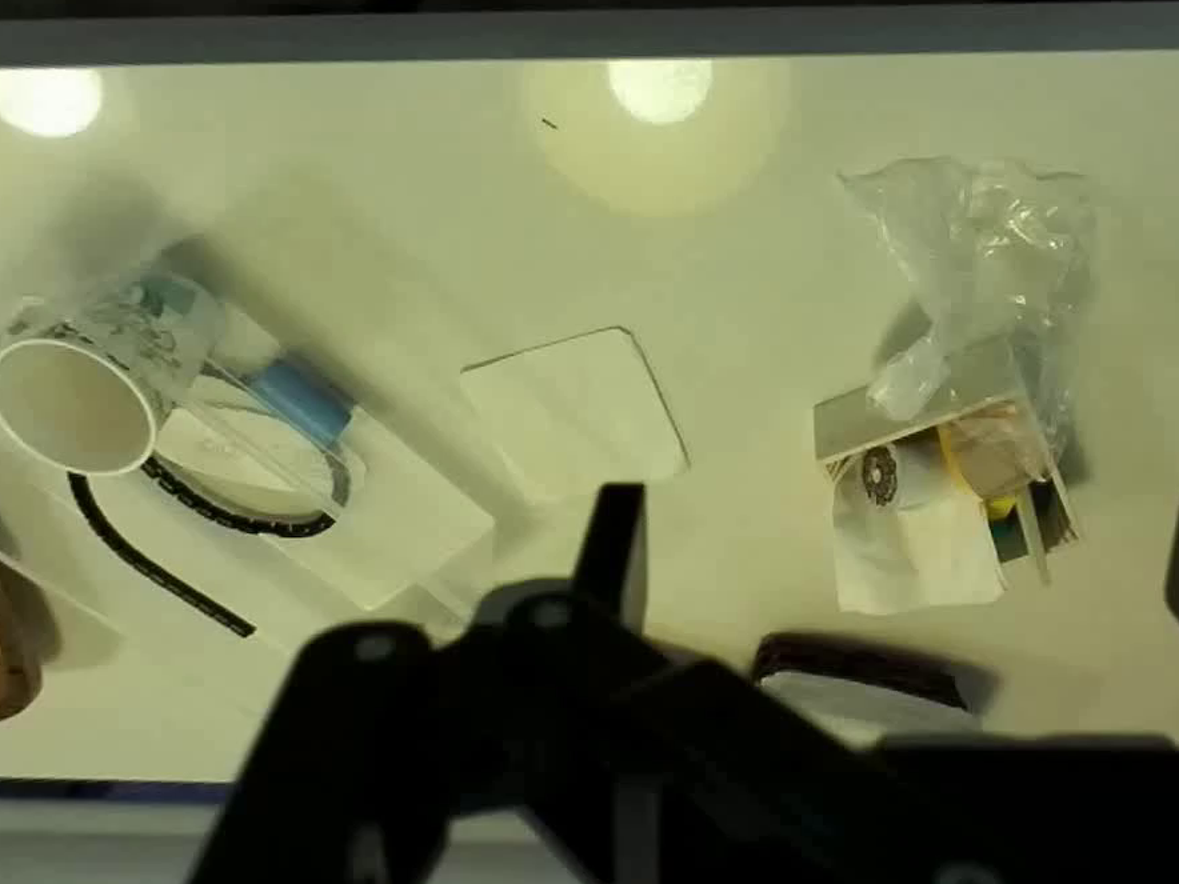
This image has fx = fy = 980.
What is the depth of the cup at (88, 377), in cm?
55.2
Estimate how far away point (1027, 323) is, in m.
0.596
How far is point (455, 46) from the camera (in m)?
0.534
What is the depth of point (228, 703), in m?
0.844
